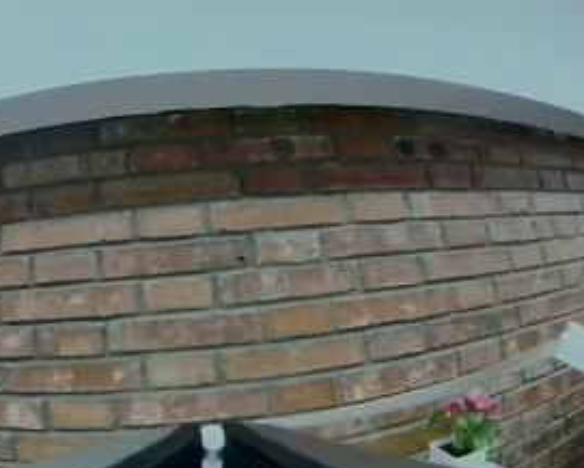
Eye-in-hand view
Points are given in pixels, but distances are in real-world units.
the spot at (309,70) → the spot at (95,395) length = 573 millimetres
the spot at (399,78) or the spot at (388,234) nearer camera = the spot at (399,78)
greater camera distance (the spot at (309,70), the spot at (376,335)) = the spot at (376,335)
